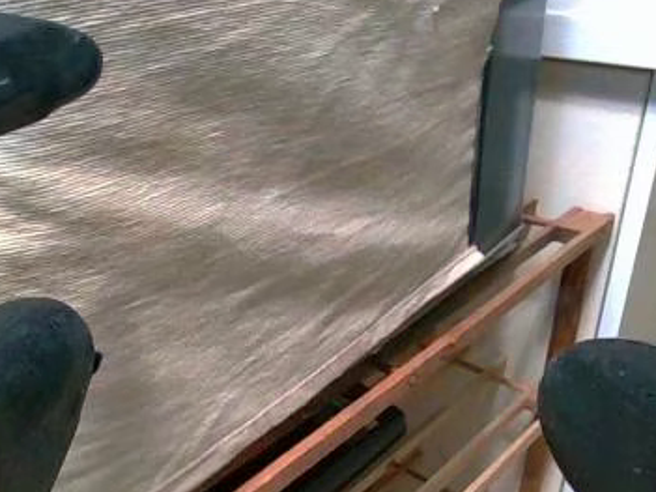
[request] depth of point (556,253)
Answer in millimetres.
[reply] 598 millimetres or so.
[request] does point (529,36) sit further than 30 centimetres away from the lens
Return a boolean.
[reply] true
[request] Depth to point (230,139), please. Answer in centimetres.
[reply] Looks like 32.4 centimetres.
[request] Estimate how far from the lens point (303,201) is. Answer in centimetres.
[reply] About 36.9 centimetres from the camera.
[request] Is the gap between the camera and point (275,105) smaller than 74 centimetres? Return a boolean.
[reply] true
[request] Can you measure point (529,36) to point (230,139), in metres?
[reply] Best guess: 0.267 metres.
